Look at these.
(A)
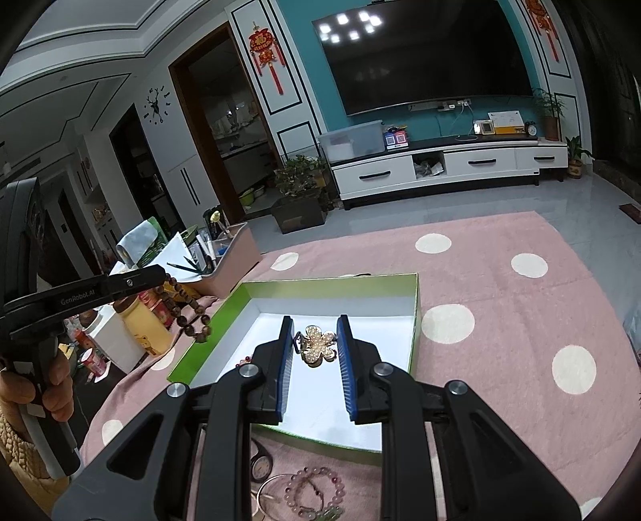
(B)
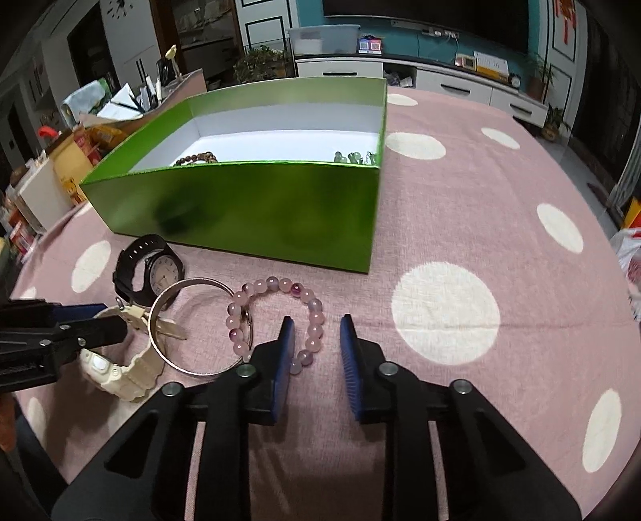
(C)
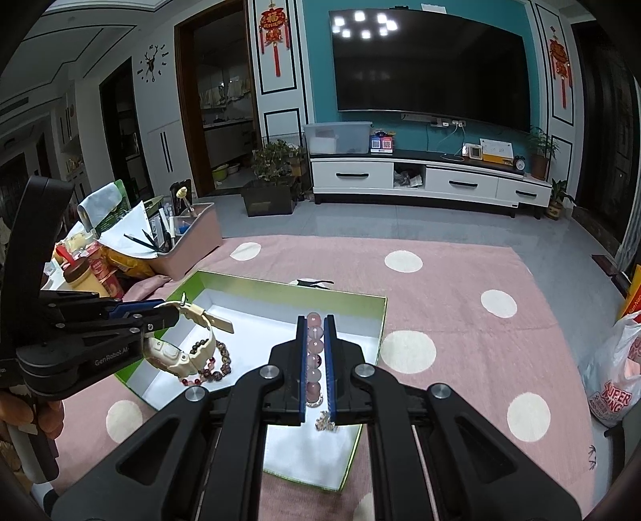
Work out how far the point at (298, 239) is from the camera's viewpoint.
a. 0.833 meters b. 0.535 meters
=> b.
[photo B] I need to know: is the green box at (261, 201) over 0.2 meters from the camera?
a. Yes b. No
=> b.
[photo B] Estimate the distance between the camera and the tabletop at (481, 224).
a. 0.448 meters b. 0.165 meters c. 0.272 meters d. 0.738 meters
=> b.
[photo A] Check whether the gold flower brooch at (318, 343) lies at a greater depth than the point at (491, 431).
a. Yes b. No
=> a.
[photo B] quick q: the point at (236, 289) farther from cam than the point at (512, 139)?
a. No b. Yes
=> a.
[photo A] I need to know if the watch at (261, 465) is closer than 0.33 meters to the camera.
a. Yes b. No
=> a.
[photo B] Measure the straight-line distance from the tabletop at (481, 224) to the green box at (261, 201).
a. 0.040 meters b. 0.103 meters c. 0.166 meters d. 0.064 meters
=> c.
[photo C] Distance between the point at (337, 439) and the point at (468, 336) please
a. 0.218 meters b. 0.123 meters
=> a.
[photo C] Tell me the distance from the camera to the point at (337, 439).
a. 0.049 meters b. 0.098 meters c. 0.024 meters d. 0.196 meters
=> d.
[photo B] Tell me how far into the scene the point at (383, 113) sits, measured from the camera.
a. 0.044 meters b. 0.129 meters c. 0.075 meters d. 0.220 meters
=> b.
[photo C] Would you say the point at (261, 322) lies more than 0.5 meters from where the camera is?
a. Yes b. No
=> b.
